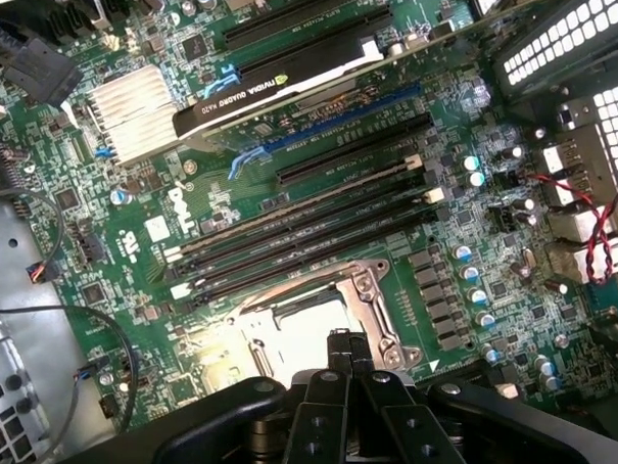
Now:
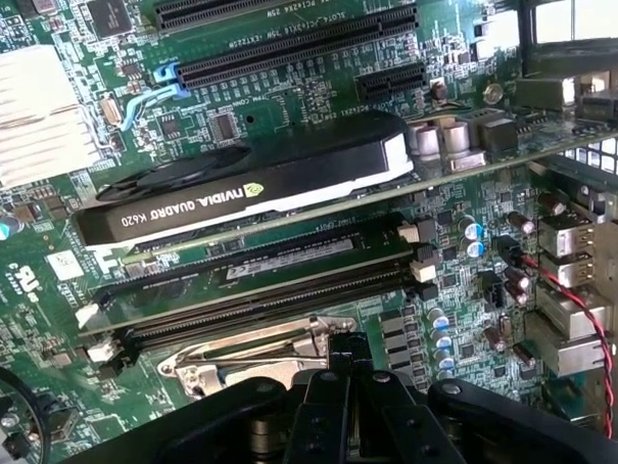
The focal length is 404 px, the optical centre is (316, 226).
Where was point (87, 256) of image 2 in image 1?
[173, 219]
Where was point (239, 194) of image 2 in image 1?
[272, 83]
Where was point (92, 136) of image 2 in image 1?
hidden
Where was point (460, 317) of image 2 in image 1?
[483, 253]
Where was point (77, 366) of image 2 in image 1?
[160, 322]
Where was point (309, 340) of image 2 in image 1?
[350, 282]
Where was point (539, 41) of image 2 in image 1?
[484, 13]
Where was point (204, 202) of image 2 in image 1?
[251, 91]
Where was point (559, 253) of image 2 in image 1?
[551, 170]
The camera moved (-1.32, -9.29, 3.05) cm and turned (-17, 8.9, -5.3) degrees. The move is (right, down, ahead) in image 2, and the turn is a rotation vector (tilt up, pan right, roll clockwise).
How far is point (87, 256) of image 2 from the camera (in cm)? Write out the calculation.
In image 1: (173, 219)
Lens distortion: small
Corrected for the turn = (173, 219) rotated by (17, -8.9, 5.3) degrees = (94, 71)
Disparity in y = 71 - 256 = -185 px
Pixels from centre = 71 - 226 = -155 px
Depth = (focal length × move down - pixels from centre × move ahead) / disparity = (404 × (-9.29) - (-155) × 3.05) / (-185) = (-3753.16 - (-472.75)) / (-185) = -3280.41 / (-185) = 17.7 cm
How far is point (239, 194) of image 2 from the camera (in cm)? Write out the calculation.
In image 1: (272, 83)
Lens distortion: small
Corrected for the turn = (272, 83) rotated by (17, -8.9, 5.3) degrees = (215, -88)
Disparity in y = -88 - 194 = -282 px
Pixels from centre = -88 - 226 = -314 px
Depth = (focal length × move down - pixels from centre × move ahead) / disparity = (404 × (-9.29) - (-314) × 3.05) / (-282) = (-3753.16 - (-957.7)) / (-282) = -2795.46 / (-282) = 9.9 cm
